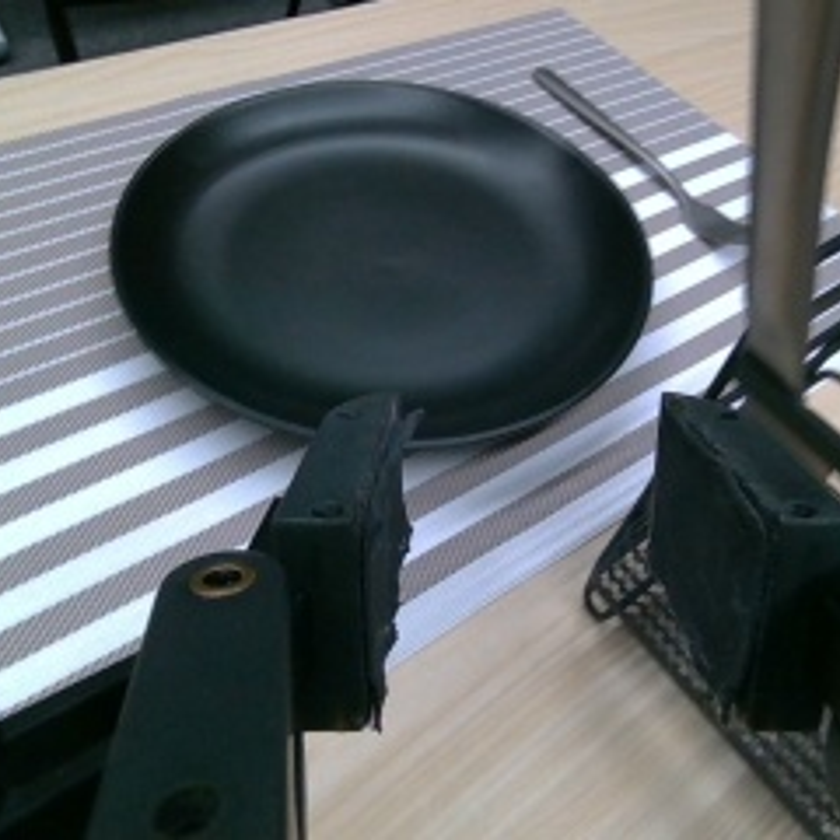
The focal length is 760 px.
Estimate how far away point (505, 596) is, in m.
0.244
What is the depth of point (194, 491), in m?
0.253
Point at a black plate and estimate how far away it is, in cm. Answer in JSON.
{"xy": [379, 243], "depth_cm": 32.3}
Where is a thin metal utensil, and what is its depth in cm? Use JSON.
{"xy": [719, 232], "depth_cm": 36.2}
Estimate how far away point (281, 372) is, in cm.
27.4
